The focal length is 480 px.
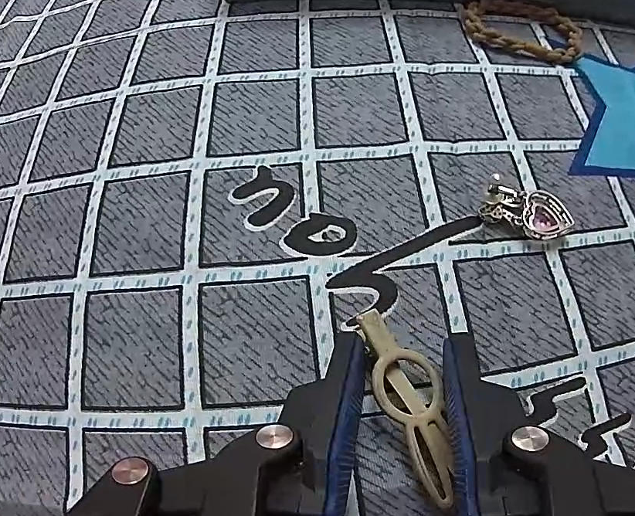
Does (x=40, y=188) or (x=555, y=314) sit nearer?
(x=555, y=314)

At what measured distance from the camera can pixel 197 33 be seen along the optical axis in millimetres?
198

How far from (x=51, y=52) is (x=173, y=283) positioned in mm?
155

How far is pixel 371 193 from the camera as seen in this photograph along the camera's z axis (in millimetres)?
157

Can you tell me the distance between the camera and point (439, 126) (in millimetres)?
170

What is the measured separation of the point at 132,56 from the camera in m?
0.193

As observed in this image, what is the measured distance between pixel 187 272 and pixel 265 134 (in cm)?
5.9

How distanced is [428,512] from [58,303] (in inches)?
5.04

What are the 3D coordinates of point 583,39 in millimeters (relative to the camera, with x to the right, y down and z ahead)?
(135, -114, 201)

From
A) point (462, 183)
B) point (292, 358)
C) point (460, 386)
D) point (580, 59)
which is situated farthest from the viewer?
point (580, 59)

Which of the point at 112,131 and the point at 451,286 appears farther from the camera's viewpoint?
the point at 112,131

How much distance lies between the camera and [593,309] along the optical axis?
0.136 meters

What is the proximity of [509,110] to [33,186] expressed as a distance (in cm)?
19.4

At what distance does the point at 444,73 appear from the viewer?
184 mm

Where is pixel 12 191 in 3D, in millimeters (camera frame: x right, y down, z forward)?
(-125, -23, 163)

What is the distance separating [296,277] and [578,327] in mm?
90

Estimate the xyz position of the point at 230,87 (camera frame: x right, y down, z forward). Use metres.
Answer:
(-0.037, -0.067, 0.181)

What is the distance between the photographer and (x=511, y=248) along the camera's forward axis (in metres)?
0.147

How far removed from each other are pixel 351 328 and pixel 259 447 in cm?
6.2

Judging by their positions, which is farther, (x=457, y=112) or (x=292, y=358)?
(x=457, y=112)

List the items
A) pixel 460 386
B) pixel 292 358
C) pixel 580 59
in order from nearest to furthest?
pixel 460 386 → pixel 292 358 → pixel 580 59

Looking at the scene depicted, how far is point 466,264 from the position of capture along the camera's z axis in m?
0.144

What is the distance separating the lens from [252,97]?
178 mm
